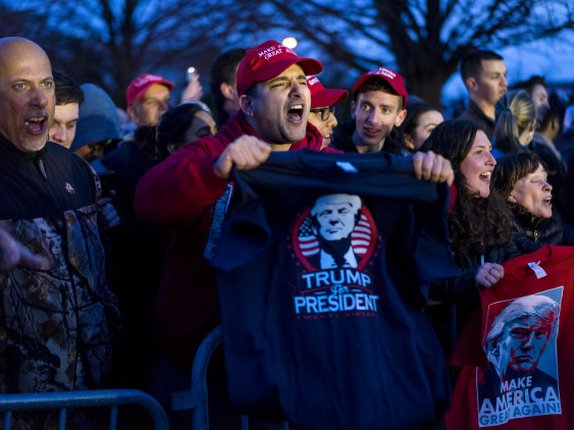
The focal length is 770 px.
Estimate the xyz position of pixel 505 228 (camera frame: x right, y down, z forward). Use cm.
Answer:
(110, 7, 389)

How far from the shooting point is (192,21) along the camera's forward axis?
16.9m

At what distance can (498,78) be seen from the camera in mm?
6809

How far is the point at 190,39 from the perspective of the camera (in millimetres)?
17294

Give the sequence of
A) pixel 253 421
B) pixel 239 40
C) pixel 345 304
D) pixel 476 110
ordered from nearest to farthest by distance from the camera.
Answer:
pixel 345 304 < pixel 253 421 < pixel 476 110 < pixel 239 40

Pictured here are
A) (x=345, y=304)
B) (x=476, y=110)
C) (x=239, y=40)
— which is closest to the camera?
(x=345, y=304)

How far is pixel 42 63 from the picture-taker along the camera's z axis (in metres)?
3.29

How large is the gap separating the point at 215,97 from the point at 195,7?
449 inches

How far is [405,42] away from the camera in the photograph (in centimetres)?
1420

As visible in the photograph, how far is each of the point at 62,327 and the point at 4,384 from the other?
309 mm

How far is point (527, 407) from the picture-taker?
3.66 meters

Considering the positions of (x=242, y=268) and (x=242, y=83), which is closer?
(x=242, y=268)

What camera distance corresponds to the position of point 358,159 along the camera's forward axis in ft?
8.86

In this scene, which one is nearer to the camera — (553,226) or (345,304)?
(345,304)

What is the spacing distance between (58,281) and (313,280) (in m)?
1.13

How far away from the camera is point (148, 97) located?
7.14 metres

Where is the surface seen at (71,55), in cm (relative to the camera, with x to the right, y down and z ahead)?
(-490, -364, 1752)

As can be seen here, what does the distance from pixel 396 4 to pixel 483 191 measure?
35.4 ft

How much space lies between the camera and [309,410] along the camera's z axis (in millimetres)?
2634

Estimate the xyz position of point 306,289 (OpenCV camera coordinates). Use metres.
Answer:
(0.07, 0.26, 2.67)

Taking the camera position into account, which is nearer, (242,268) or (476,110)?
(242,268)

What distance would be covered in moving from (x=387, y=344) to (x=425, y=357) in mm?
158

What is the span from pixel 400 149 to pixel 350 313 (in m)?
2.97
